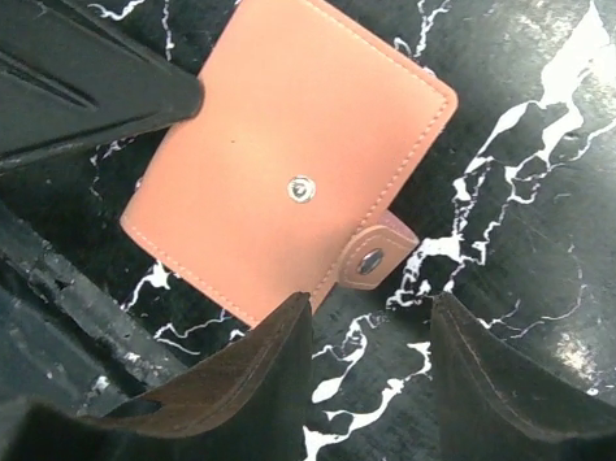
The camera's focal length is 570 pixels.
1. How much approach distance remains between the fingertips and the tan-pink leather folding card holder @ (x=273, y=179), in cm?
Estimated 4.9 cm.
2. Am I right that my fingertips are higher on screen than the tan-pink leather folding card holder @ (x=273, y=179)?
No.
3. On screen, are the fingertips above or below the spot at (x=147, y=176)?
The fingertips appear below the spot at (x=147, y=176) in the photo.
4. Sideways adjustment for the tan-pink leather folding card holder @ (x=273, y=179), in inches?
Approximately 1.2 in left.
